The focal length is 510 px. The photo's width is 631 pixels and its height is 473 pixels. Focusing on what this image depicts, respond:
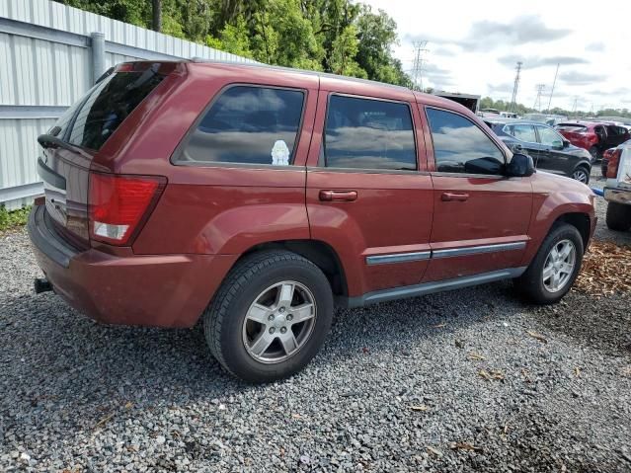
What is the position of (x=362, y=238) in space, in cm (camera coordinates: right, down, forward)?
(31, 1, 332)

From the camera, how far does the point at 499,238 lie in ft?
13.8

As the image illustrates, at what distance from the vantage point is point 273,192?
2883 mm

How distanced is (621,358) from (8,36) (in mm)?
6739

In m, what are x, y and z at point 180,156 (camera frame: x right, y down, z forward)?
(-0.70, -0.41, 2.64)

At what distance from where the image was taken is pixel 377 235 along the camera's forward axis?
3402 mm

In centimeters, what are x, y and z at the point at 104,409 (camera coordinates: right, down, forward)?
(-115, 94, 276)

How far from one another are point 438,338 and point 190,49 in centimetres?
755

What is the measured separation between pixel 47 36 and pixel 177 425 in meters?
5.39

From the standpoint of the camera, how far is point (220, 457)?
2494mm

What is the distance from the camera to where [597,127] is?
2154 centimetres

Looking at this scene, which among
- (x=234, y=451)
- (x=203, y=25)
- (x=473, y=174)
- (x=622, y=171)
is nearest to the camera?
(x=234, y=451)

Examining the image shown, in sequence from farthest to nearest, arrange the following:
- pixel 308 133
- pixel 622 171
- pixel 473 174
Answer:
pixel 622 171 → pixel 473 174 → pixel 308 133

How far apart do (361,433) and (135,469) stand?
116cm

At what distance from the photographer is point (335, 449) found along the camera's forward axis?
8.60 feet

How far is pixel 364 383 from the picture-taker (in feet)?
10.7

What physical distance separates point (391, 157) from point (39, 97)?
479 cm

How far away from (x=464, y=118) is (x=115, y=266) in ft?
9.30

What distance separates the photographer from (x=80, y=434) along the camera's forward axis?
2549 millimetres

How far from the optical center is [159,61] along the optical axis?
2935 mm

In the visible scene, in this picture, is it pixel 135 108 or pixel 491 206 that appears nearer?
pixel 135 108

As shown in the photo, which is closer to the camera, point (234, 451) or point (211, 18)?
point (234, 451)
